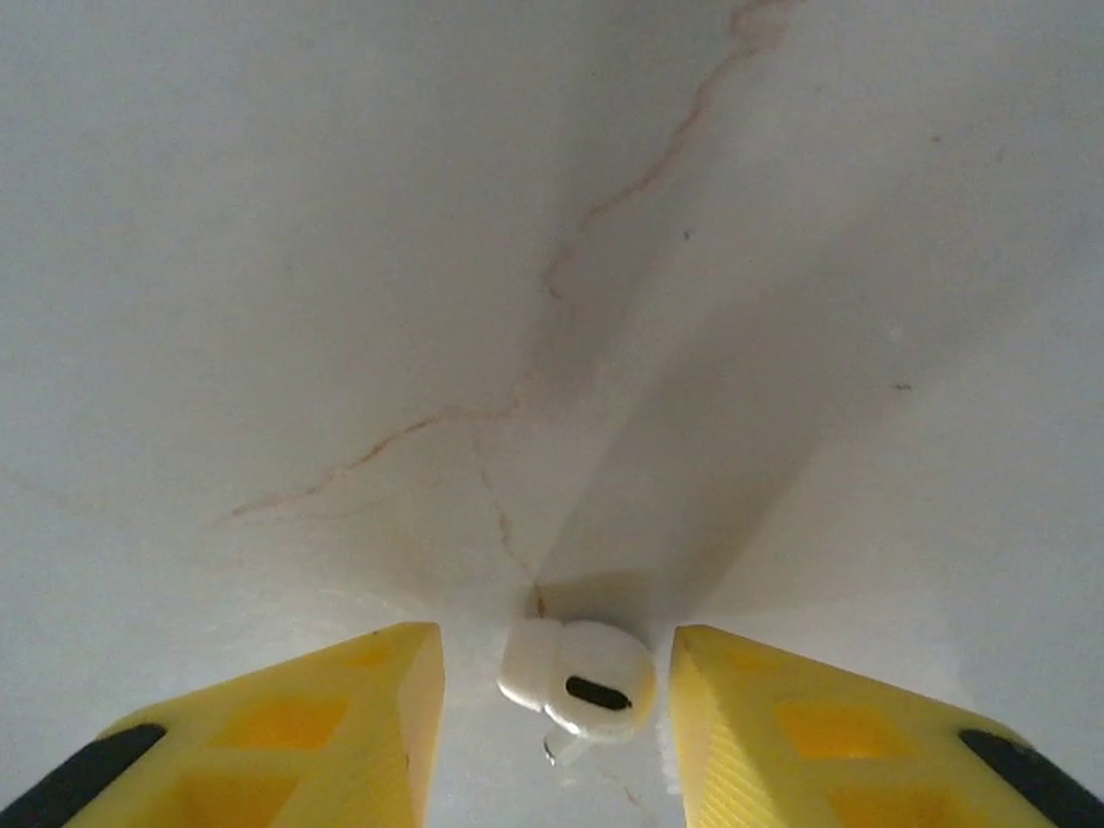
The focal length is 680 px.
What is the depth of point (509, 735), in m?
0.118
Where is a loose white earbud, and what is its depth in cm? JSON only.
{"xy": [578, 678], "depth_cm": 9.1}
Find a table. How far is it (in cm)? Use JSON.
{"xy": [345, 259], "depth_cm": 6.9}
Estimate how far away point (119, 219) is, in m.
0.068
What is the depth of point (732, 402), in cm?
7.7
